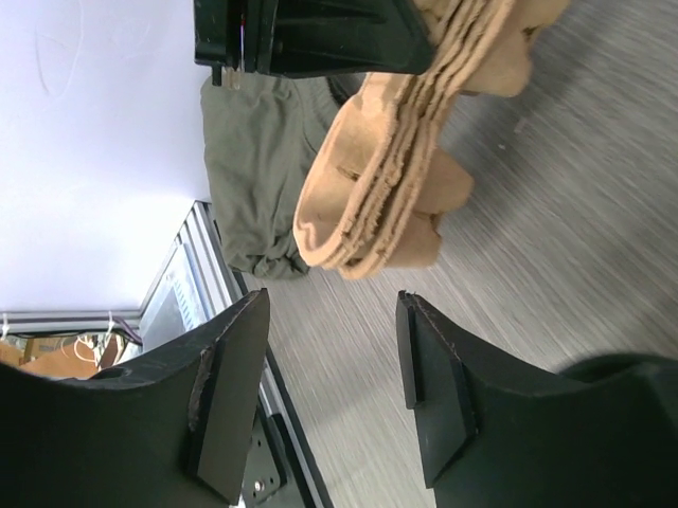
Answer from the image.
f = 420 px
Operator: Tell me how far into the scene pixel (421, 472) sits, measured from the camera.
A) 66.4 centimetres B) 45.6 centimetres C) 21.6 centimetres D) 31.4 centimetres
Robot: D)
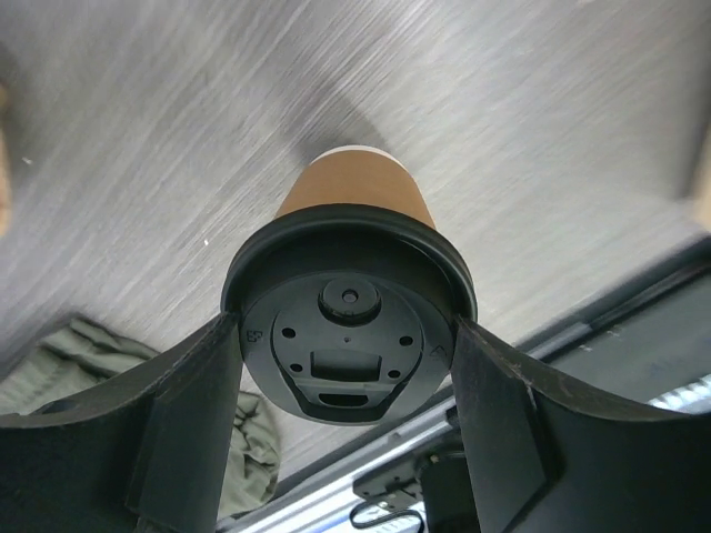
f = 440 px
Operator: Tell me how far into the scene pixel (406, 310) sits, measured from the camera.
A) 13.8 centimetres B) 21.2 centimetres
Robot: A)
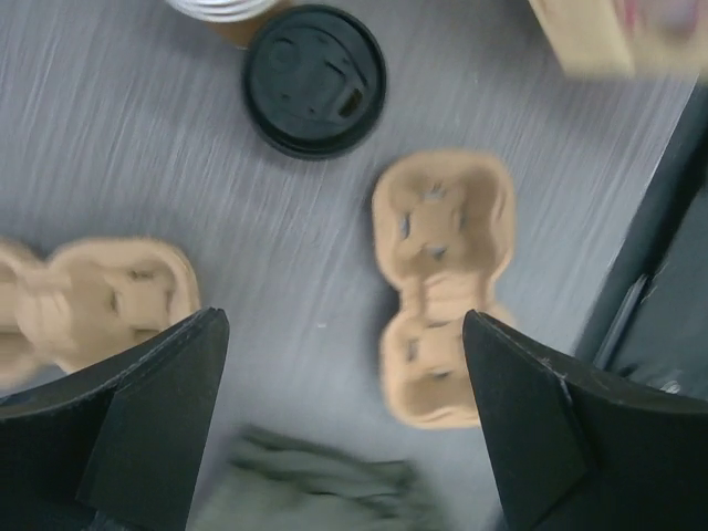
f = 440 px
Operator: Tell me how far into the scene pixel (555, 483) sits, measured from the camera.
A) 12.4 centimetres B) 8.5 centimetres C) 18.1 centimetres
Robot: B)
